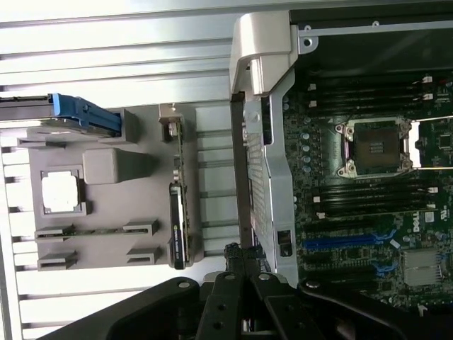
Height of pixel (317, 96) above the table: 2.3 cm.
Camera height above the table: 36.9 cm.
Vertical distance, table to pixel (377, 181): 1.7 cm.
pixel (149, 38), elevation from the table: 0.0 cm.
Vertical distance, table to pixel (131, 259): 2.3 cm.
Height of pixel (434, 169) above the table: 1.6 cm.
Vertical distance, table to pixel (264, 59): 16.5 cm.
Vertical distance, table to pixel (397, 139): 1.8 cm.
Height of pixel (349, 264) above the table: 1.7 cm.
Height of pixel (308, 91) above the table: 2.4 cm.
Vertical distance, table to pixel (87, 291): 0.0 cm.
